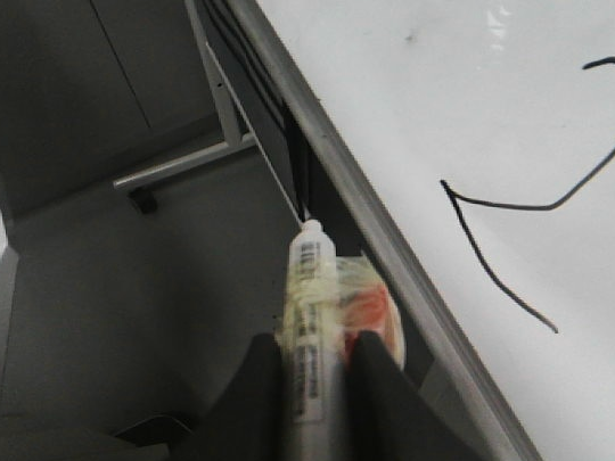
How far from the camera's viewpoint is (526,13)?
24.9 cm

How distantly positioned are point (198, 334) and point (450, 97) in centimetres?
107.9

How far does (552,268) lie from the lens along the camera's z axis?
0.236 m

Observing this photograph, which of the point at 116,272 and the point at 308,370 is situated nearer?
the point at 308,370

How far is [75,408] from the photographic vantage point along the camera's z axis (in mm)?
1211

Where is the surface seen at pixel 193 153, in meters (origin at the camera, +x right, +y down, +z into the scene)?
(-0.280, -0.190, 1.372)

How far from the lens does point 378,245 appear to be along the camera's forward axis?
0.988 feet

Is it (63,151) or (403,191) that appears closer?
(403,191)

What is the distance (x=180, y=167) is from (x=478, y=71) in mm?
1182

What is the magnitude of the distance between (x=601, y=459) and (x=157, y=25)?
3.454 ft

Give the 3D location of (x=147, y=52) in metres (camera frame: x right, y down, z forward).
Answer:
(-0.316, -0.352, 1.116)

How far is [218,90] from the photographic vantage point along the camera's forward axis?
1.201 metres

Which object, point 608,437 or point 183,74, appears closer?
point 608,437

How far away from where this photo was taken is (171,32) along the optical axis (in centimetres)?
109.2

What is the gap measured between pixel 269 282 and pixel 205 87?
465 millimetres

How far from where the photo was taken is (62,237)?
4.636 ft

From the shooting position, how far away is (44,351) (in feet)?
4.204

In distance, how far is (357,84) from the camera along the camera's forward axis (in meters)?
0.324

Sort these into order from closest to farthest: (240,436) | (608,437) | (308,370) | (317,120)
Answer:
(240,436), (308,370), (608,437), (317,120)

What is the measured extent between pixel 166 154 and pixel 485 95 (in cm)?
121.1

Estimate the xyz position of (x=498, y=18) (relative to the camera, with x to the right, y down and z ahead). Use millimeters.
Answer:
(89, -99, 259)

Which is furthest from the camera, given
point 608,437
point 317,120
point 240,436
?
point 317,120

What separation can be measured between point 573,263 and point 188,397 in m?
1.090
